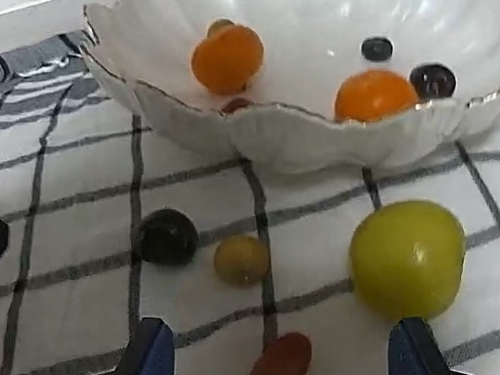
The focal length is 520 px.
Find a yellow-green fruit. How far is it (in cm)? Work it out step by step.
Location: (406, 257)
Opposite edges: (350, 265), (463, 255)
Apparent size = sqrt((463 - 350)^2 + (265 - 255)^2) = 113 px
True size: about 4.3 cm
Distance = focal length * true size / apparent size = 520 * 4.3 / 113 = 19.8 cm
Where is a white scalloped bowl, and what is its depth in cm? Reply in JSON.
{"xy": [313, 2], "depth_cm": 40.4}
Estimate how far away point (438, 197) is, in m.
0.261
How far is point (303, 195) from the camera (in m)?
0.267
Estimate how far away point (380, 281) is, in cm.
18.8
